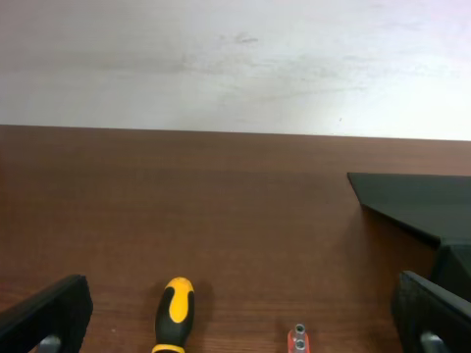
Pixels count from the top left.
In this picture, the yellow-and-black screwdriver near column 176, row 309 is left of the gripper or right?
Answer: Going by the photo, left.
